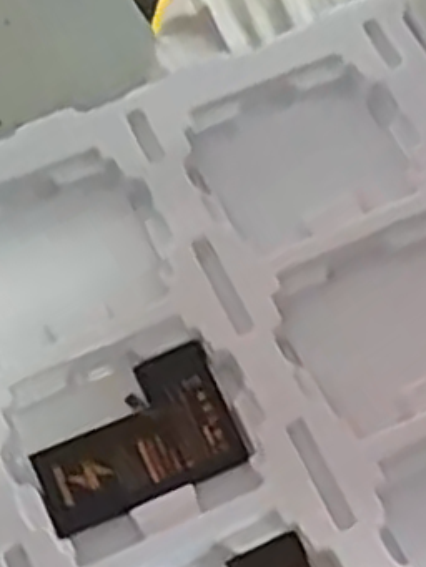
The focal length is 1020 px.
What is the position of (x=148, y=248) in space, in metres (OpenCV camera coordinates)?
(-0.027, -0.014, 0.452)

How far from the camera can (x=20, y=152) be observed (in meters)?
0.47

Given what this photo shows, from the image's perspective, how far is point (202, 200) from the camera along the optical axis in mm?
459

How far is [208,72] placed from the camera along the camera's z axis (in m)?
0.49

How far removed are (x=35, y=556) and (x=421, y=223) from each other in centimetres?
21.4

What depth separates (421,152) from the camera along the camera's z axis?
466mm

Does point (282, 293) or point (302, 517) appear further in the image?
point (282, 293)

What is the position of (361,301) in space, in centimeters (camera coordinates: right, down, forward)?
(6.4, 0.8, 44.0)

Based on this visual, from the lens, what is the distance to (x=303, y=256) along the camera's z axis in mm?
444

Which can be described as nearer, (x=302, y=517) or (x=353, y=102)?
(x=302, y=517)

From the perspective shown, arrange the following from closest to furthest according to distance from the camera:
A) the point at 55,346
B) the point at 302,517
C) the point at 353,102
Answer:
the point at 302,517 < the point at 55,346 < the point at 353,102

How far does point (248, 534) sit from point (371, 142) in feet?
0.63

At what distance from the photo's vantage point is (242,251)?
44.8cm

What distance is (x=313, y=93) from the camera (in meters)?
0.49

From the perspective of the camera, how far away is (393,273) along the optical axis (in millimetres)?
444

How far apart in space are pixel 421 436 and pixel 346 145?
146mm

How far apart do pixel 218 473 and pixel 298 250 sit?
0.341 feet

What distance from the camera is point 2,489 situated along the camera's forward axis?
401mm

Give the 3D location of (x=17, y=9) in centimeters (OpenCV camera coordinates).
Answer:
(-23.1, -32.2, 130.9)

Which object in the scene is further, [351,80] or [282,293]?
[351,80]

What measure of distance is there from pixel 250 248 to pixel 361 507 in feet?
0.41

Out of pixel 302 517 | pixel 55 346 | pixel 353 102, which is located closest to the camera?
pixel 302 517

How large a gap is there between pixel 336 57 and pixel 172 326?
15.6 cm
